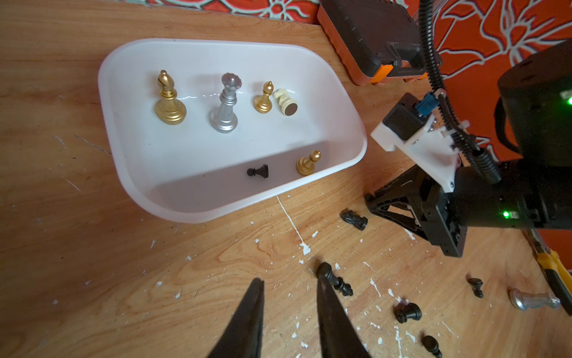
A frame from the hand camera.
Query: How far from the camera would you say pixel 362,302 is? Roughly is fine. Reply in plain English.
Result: Its depth is about 23 cm.
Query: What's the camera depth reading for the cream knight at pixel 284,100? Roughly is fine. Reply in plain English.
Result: The depth is 28 cm.
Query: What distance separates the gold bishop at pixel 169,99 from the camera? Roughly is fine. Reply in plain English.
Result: 20 cm, roughly.
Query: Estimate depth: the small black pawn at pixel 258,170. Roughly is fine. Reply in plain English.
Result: The depth is 23 cm.
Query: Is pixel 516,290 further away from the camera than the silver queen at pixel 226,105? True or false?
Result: True
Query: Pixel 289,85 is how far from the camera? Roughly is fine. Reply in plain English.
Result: Around 30 cm.
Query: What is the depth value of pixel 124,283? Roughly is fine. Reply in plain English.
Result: Its depth is about 16 cm.
